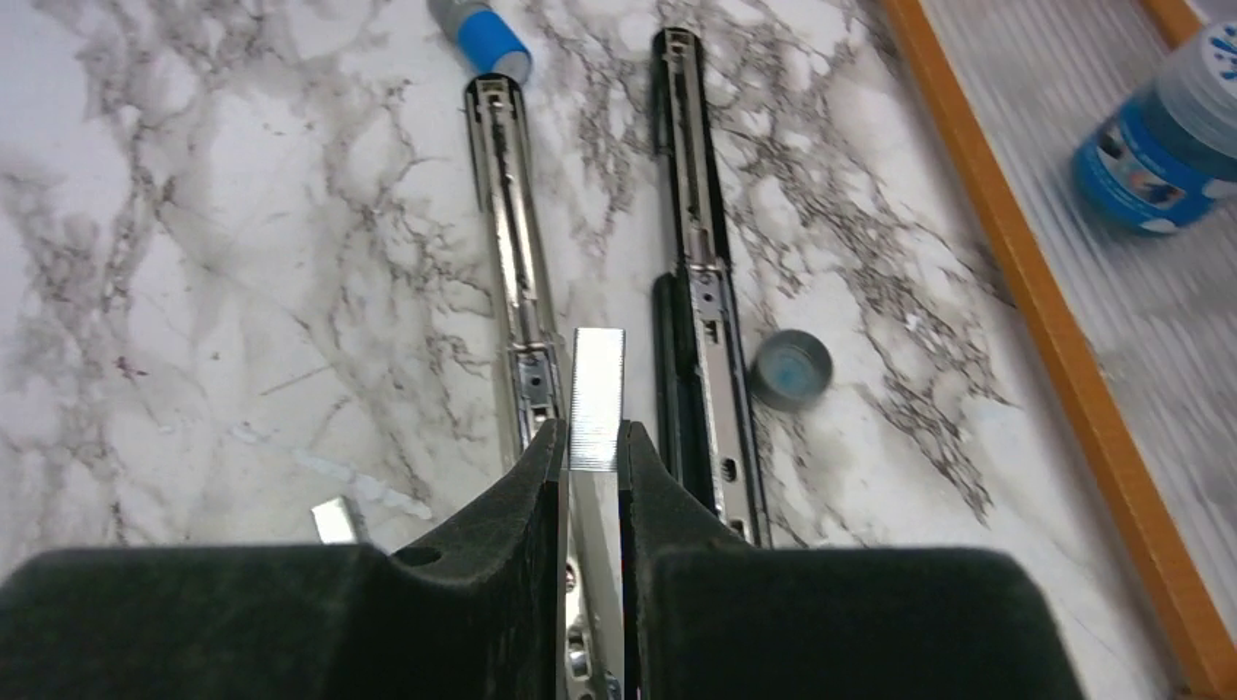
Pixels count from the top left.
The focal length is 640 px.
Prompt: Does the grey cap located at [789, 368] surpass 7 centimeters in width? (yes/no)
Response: no

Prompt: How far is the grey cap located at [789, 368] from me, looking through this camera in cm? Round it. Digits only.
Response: 26

